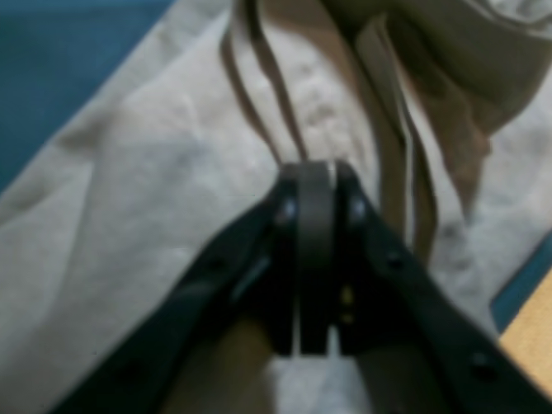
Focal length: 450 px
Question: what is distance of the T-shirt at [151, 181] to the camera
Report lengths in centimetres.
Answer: 17.5 cm

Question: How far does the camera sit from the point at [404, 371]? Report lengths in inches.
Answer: 2.8 in

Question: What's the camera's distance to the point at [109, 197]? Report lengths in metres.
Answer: 0.174 m

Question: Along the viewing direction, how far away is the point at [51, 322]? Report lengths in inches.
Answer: 6.6 in

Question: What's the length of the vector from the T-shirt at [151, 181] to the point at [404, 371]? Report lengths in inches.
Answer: 5.1 in

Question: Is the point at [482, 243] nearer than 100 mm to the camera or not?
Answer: no

